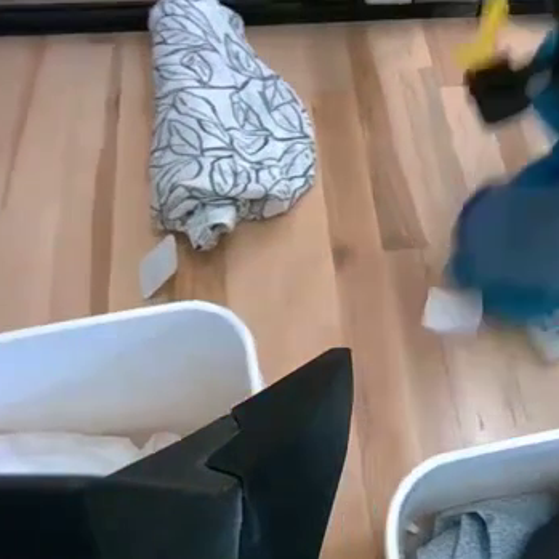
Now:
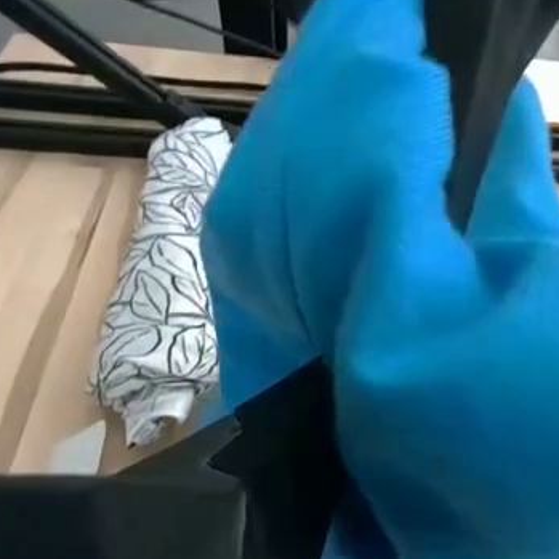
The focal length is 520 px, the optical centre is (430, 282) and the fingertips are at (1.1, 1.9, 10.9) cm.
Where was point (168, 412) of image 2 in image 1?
[220, 220]
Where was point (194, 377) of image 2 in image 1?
[233, 194]
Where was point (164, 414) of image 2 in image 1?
[217, 222]
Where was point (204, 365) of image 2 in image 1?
[239, 185]
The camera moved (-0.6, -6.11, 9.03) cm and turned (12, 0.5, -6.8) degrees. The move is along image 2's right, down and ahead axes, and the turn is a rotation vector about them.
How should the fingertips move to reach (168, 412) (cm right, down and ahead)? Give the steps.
In image 1: (220, 220)
Lens distortion: small
Without the rotation = (220, 220) rotated by (-12, -0.5, 6.8) degrees = (219, 304)
Disparity in y = 304 − 412 = -108 px
Pixels from centre = 304 − 282 = 22 px
Depth = (focal length × move down − pixels from centre × move ahead) / disparity = (520 × (-6.11) − 22 × 9.03) / (-108) = (-3177.2 − 198.66) / (-108) = -3375.86 / (-108) = 31.3 cm
Right of the camera = (x − centre x) × depth / focal length = (168 − 430) × 31.3 / 520 = -15.8 cm
Down from the camera = (y − centre y) × depth / focal length = (412 − 282) × 31.3 / 520 = 7.8 cm
From the fingertips = (right, down, depth) − fingertips = (-15.8, 7.8, 31.3) − (1.1, 1.9, 10.9) = (-16.9, 5.9, 20.4) cm
Between the fingers? no
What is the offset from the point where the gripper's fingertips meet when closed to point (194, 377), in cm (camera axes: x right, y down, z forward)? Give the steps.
In image 1: (233, 194)
Lens distortion: small
Without the rotation = (233, 194) rotated by (-12, -0.5, 6.8) degrees = (237, 281)
Disparity in y = 281 − 377 = -96 px
Pixels from centre = 281 − 282 = -1 px
Depth = (focal length × move down − pixels from centre × move ahead) / disparity = (520 × (-6.11) − (-1) × 9.03) / (-96) = (-3177.2 − (-9.03)) / (-96) = -3168.17 / (-96) = 33.0 cm
Right of the camera = (x − centre x) × depth / focal length = (194 − 430) × 33.0 / 520 = -15.0 cm
Down from the camera = (y − centre y) × depth / focal length = (377 − 282) × 33.0 / 520 = 6.0 cm
From the fingertips = (right, down, depth) − fingertips = (-15.0, 6.0, 33.0) − (1.1, 1.9, 10.9) = (-16.1, 4.1, 22.1) cm
Between the fingers? no
